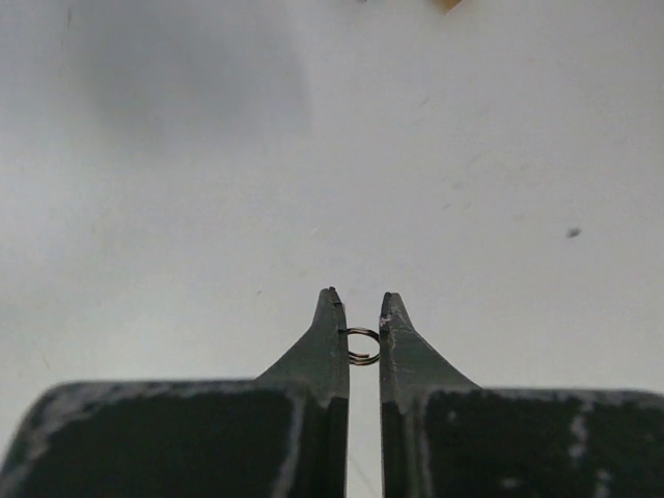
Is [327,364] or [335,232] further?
[335,232]

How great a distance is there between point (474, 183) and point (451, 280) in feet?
0.175

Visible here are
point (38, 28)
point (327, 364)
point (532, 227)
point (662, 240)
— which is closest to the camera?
point (327, 364)

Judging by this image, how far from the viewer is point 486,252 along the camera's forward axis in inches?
9.40

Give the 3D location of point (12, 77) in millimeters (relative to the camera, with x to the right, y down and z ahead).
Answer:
(-115, -62, 172)

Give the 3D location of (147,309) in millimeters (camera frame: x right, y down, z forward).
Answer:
(-77, 26, 196)

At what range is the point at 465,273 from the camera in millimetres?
237

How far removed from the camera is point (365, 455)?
23.4cm

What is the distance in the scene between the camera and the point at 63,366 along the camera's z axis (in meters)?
0.190

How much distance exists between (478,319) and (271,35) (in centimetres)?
17.7

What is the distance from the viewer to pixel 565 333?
0.264m

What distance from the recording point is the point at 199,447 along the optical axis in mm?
33

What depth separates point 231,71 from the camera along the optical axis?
19.1 cm

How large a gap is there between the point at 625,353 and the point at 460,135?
193 mm

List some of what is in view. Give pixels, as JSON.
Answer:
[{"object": "small wire key ring", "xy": [364, 344]}]

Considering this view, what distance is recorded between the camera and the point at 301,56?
198 mm

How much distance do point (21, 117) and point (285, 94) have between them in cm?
9.9

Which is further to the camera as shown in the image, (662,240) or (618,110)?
(662,240)
